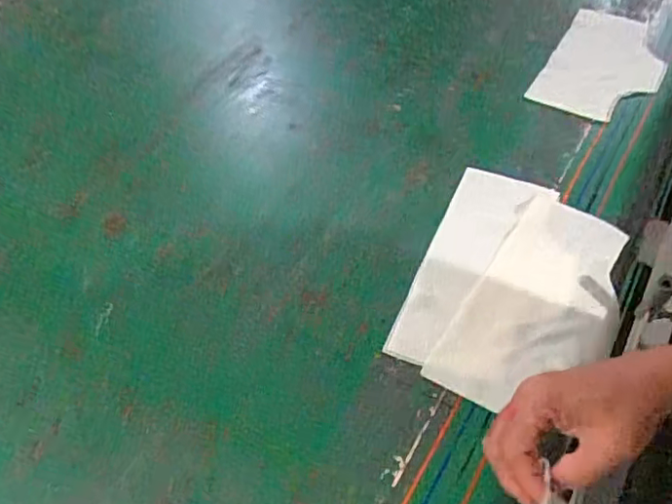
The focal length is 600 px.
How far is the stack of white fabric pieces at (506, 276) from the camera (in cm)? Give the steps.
Edges: (557, 192), (461, 396)
Physical span ~ 25.1 cm
Span in the image = sqrt((557 - 461)**2 + (396 - 192)**2) = 225 px
Depth = focal length * physical span / span in the image = 600 * 25.1 / 225 = 66.9 cm
